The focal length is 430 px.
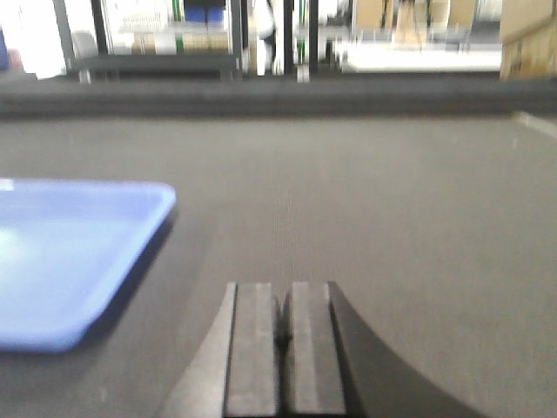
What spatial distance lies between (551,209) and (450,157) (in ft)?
0.683

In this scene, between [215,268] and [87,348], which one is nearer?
[87,348]

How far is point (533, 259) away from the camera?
406 mm

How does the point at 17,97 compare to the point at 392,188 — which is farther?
the point at 17,97

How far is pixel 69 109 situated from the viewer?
100.6 cm

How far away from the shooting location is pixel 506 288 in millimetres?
366

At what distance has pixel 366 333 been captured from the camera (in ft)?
0.302

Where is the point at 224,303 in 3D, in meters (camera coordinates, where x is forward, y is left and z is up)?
(0.104, 0.013, -0.026)

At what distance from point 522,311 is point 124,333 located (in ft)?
0.999

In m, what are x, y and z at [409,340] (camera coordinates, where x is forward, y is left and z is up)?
(0.309, -0.094, -0.104)

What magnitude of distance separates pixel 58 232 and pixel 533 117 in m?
0.897

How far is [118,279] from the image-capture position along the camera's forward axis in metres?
0.342

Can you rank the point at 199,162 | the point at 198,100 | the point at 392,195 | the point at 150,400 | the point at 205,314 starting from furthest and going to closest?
1. the point at 198,100
2. the point at 199,162
3. the point at 392,195
4. the point at 205,314
5. the point at 150,400

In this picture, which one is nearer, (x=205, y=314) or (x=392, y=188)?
(x=205, y=314)

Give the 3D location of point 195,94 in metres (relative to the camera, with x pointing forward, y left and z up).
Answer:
(0.967, 0.185, 0.225)

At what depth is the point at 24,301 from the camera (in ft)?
1.180

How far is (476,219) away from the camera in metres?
0.489

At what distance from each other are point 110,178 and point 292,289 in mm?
581

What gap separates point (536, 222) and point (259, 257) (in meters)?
0.309

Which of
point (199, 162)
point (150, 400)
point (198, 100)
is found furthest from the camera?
point (198, 100)

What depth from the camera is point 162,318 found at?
0.336 meters

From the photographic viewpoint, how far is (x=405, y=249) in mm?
431

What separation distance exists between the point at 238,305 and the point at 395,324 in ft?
0.842
